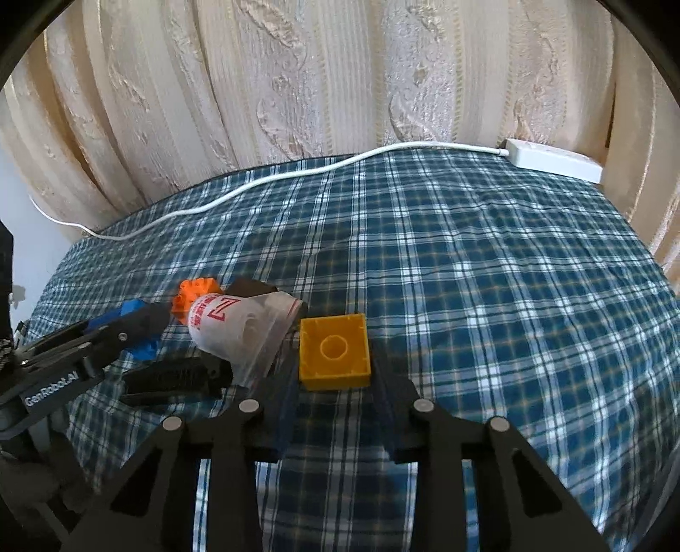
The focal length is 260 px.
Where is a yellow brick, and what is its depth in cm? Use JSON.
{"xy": [334, 355], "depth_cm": 11.4}
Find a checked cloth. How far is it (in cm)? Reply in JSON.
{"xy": [468, 276], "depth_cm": 17.2}
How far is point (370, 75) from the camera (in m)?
0.228
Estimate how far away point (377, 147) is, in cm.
31.6
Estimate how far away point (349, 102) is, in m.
0.264
